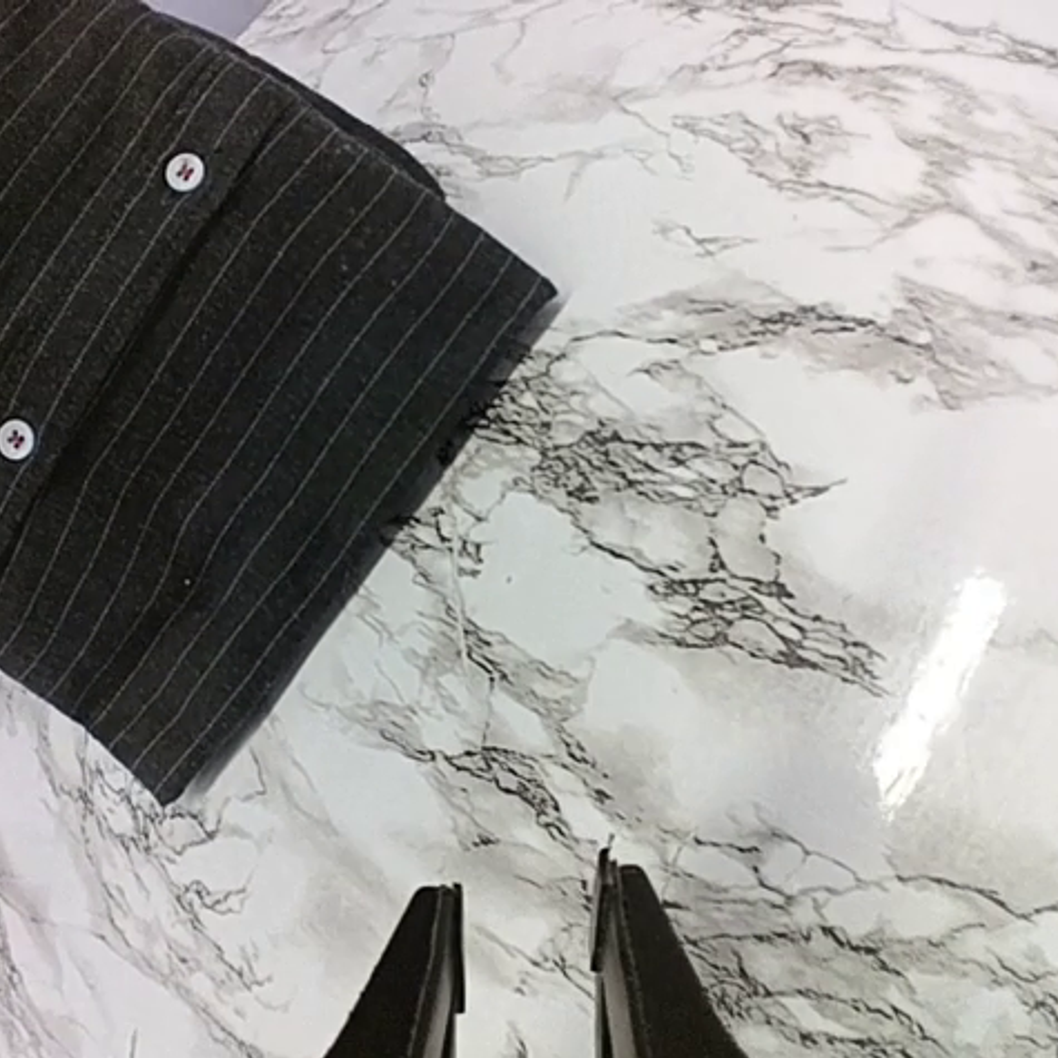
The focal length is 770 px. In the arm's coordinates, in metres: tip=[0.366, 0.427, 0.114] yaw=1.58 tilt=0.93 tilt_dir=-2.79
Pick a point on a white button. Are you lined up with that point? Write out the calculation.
White button: pixel (188, 168)
Spot straight below the gripper: (670, 872)
Gap right in the picture ≈ -0.091 m
Gap up in the picture ≈ 0.180 m
Picture right, in the arm's axes = (cos(yaw), sin(yaw)) = (cos(1.58), sin(1.58)) = (-0.009, 1.000)
Picture up, in the arm's axes = (-sin(yaw), cos(yaw)) = (-1.000, -0.009)
Move = gap right × picture right + gap up × picture up = -0.091 × (-0.009, 1.000) + 0.180 × (-1.000, -0.009) = (-0.179, -0.093) m
New position = tip + move = (0.366, 0.427) + (-0.179, -0.093) = (0.187, 0.334) m
Length of the move = √((-0.179)² + (-0.093)²) = 0.202 m
Lined up (within 0.02 m)? 0.202 ≥ 0.02, so no
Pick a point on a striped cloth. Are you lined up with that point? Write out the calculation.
Striped cloth: pixel (241, 361)
Spot straight below the gripper: (670, 872)
Gap right in the picture ≈ -0.097 m
Gap up in the picture ≈ 0.139 m
Picture right, in the arm's axes = (cos(yaw), sin(yaw)) = (cos(1.58), sin(1.58)) = (-0.009, 1.000)
Picture up, in the arm's axes = (-sin(yaw), cos(yaw)) = (-1.000, -0.009)
Move = gap right × picture right + gap up × picture up = -0.097 × (-0.009, 1.000) + 0.139 × (-1.000, -0.009) = (-0.138, -0.098) m
New position = tip + move = (0.366, 0.427) + (-0.138, -0.098) = (0.228, 0.329) m
Length of the move = √((-0.138)² + (-0.098)²) = 0.169 m
Lined up (within 0.02 m)? 0.169 ≥ 0.02, so no
